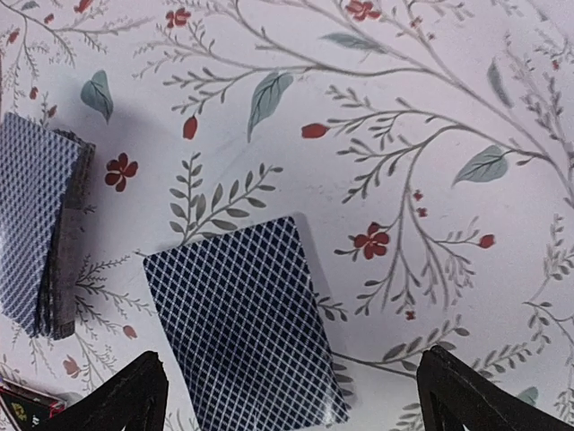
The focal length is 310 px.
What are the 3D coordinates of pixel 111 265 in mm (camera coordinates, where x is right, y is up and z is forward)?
(-75, -22, 114)

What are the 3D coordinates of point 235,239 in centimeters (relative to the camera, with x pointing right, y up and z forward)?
(-1.9, -0.9, 11.2)

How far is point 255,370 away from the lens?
10.6 cm

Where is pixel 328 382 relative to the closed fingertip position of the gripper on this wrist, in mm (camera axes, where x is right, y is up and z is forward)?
(14, -12, 12)

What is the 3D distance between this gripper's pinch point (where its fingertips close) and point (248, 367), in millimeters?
22

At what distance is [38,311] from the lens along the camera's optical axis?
9.0 centimetres

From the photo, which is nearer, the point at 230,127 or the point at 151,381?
the point at 151,381

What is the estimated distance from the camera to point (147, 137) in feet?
0.388

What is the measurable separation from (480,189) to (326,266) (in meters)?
0.072

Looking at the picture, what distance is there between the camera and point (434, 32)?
0.117 metres

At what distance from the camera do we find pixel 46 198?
0.091 m

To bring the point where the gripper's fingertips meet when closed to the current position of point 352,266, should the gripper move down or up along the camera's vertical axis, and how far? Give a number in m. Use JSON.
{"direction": "up", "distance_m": 0.033}

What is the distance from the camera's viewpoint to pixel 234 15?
12.2 centimetres

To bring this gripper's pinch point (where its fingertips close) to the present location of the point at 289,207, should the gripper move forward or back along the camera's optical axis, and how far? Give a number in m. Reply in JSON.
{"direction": "forward", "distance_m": 0.019}

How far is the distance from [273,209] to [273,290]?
0.030 metres

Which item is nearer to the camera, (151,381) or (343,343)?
(151,381)

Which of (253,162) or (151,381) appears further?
(253,162)

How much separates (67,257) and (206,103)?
0.280ft

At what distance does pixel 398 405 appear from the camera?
10.4 cm

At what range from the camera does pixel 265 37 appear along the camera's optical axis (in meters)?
0.120

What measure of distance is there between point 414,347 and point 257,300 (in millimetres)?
64

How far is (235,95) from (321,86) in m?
0.035

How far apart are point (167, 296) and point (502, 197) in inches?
5.67

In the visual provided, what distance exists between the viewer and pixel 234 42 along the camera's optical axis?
0.120 metres

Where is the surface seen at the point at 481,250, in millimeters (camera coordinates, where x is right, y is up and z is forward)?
(79, -15, 108)
